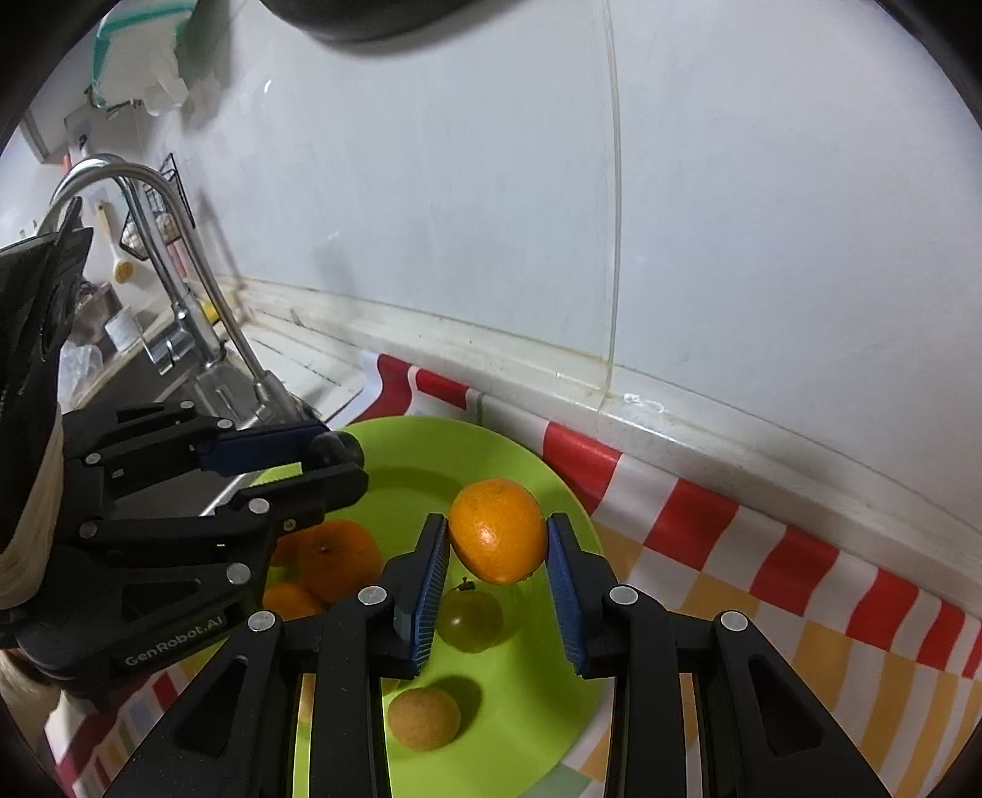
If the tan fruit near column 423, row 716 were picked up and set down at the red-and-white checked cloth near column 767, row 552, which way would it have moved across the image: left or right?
Right.
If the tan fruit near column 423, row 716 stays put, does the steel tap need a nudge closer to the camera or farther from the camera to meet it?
Closer.
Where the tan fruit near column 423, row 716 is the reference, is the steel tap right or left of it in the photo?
Left.
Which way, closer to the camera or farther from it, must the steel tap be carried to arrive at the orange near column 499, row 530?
Closer.
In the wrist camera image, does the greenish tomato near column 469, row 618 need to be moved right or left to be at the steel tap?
Left.
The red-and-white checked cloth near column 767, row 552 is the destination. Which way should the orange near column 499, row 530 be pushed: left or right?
Right.
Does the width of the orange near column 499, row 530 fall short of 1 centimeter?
No.
